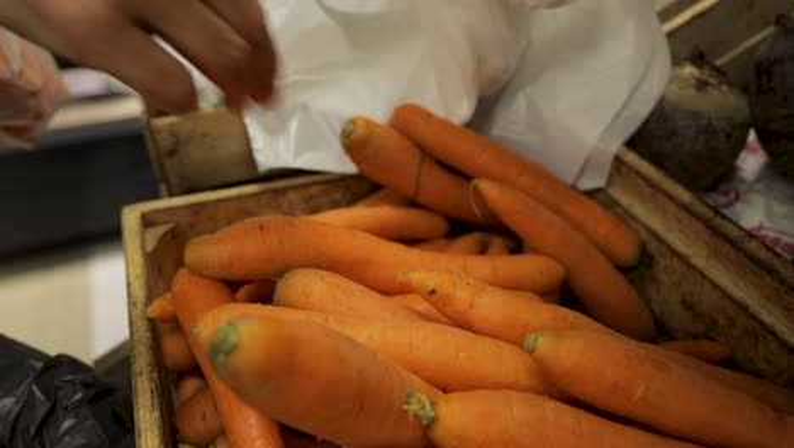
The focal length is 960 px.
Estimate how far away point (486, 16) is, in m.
0.572
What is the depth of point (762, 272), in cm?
48.4
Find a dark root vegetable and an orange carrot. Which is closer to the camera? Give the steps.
Dark root vegetable: pixel (696, 126), depth ~ 60.6 cm
Orange carrot: pixel (348, 257), depth ~ 49.9 cm
Compare the depths: 49.9 < 60.6
Closer: orange carrot
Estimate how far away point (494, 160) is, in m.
0.569
